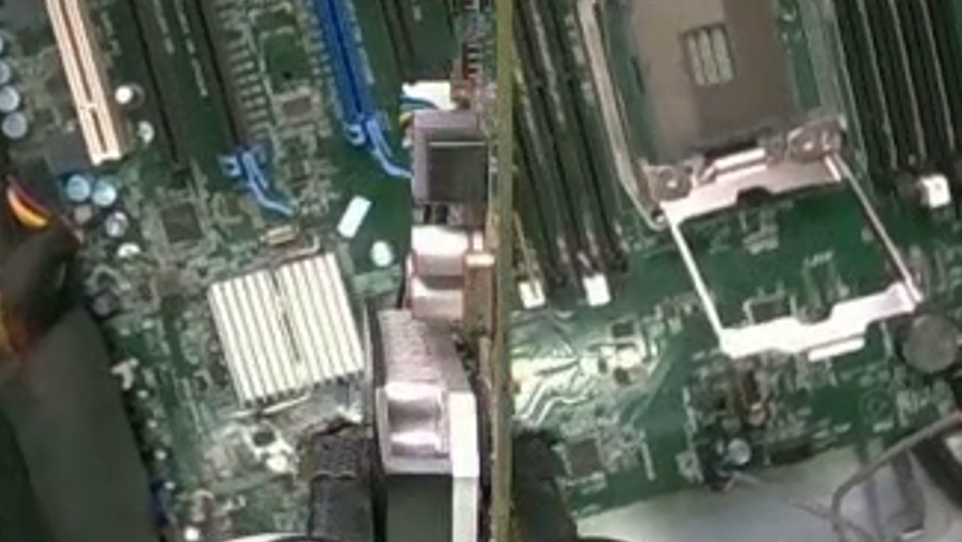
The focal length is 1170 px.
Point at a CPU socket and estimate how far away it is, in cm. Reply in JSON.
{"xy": [708, 119], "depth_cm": 38.4}
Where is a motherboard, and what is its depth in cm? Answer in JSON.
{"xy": [217, 25], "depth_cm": 37.9}
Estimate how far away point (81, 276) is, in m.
0.379
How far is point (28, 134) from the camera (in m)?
0.380
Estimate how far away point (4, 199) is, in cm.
36.3
